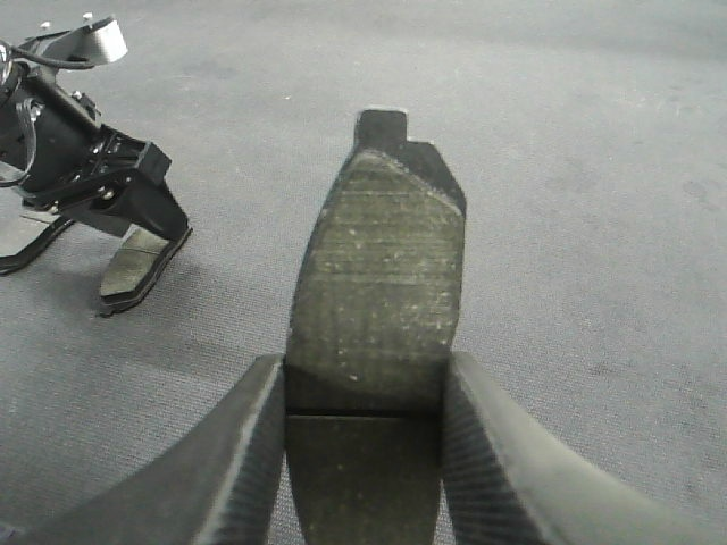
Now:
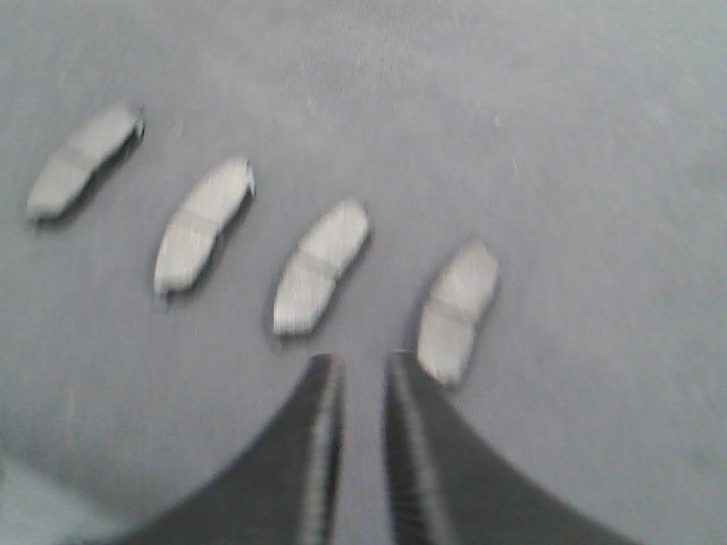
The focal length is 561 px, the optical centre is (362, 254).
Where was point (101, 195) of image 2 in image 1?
[54, 248]
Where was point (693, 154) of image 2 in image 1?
[546, 174]
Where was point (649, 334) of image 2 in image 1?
[536, 287]
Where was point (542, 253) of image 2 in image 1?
hidden
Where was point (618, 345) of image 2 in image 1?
[512, 297]
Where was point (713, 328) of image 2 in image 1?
[588, 277]
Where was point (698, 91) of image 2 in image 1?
[541, 139]
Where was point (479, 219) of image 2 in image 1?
hidden
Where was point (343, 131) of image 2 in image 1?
[266, 186]
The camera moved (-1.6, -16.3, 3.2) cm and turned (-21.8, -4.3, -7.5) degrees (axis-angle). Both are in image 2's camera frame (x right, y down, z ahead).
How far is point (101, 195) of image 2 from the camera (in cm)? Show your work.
In image 1: (54, 248)
Lens distortion: small
Corrected for the turn = (54, 248) rotated by (21.8, 4.3, 7.5) degrees = (99, -14)
Shift in y = -14 − 195 = -209 px
Pixels from centre = -14 − 254 = -268 px
Depth = (focal length × move down − pixels from centre × move ahead) / shift = (561 × (-16.3) − (-268) × 3.2) / (-209) = (-9144.3 − (-857.6)) / (-209) = -8286.7 / (-209) = 39.6 cm
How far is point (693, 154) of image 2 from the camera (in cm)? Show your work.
In image 1: (546, 174)
Lens distortion: small
Corrected for the turn = (546, 174) rotated by (21.8, 4.3, 7.5) degrees = (649, -41)
Shift in y = -41 − 154 = -195 px
Pixels from centre = -41 − 254 = -295 px
Depth = (focal length × move down − pixels from centre × move ahead) / shift = (561 × (-16.3) − (-295) × 3.2) / (-195) = (-9144.3 − (-944)) / (-195) = -8200.3 / (-195) = 42.1 cm
